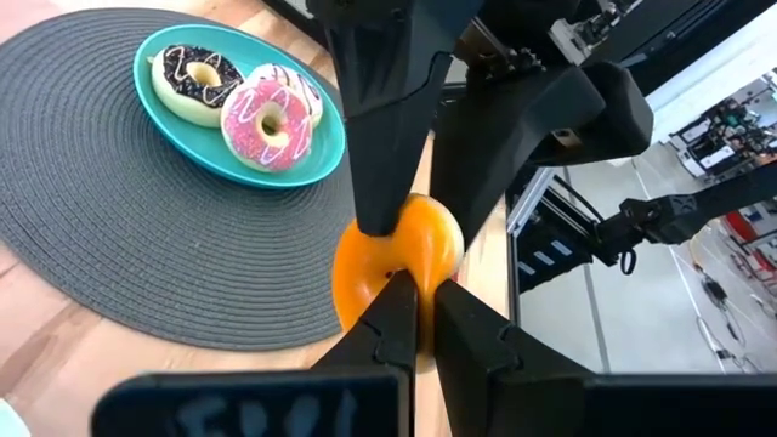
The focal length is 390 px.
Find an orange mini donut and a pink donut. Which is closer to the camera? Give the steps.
Orange mini donut: pixel (421, 250), depth: about 11.1 cm
Pink donut: pixel (265, 119), depth: about 36.6 cm
Compare the depths: 11.1 < 36.6
Closer: orange mini donut
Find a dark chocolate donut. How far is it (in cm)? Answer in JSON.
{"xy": [179, 54], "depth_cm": 35.2}
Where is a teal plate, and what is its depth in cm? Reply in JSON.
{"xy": [247, 50], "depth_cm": 45.2}
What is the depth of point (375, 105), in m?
0.121
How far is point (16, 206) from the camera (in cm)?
25.3
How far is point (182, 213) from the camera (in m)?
0.319
